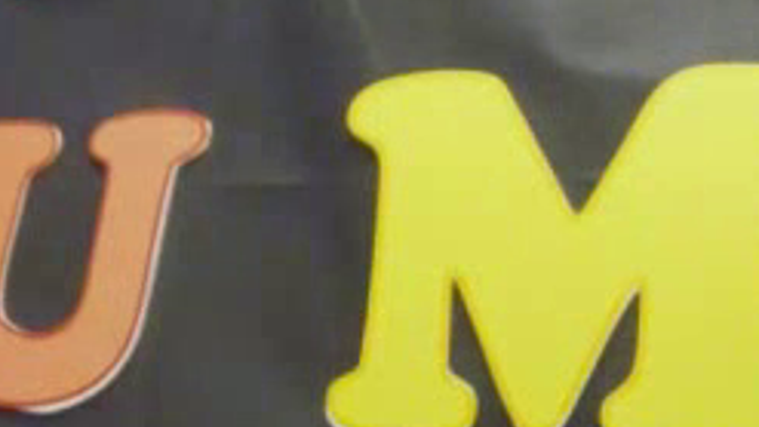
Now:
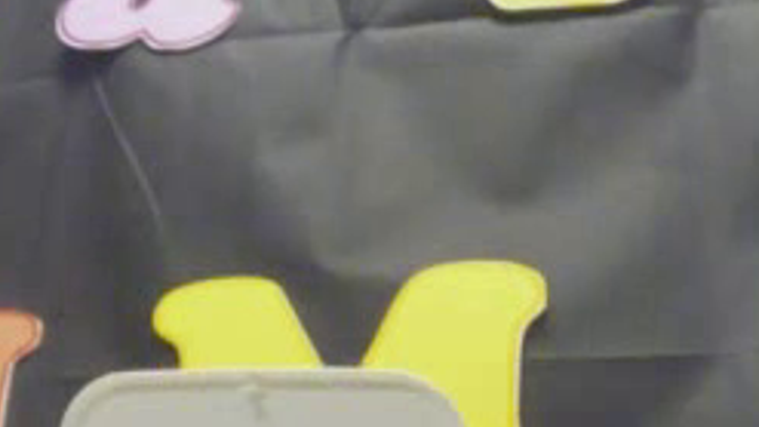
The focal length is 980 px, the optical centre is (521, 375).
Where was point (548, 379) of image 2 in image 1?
out of view
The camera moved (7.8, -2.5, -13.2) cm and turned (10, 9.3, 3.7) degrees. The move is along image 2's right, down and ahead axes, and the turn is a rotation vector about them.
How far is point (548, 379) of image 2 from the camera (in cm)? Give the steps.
In image 1: out of view, so can't triangulate
Depth by eye: about 80.6 cm
